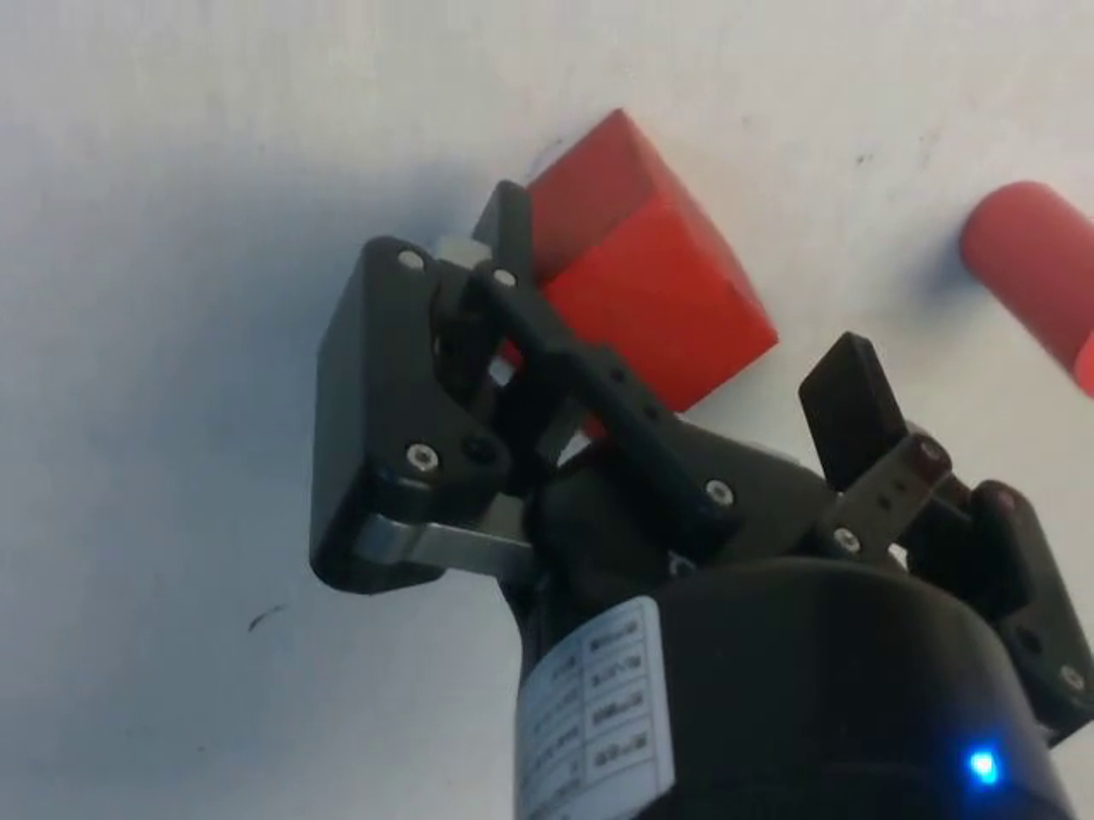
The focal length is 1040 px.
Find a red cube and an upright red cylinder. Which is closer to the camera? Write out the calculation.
Red cube: pixel (633, 224), depth: about 21.5 cm
Upright red cylinder: pixel (1035, 257), depth: about 25.8 cm
Depths: 21.5 < 25.8
Closer: red cube
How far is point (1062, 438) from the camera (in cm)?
33.4
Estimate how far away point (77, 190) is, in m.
0.245
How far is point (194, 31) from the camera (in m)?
0.227
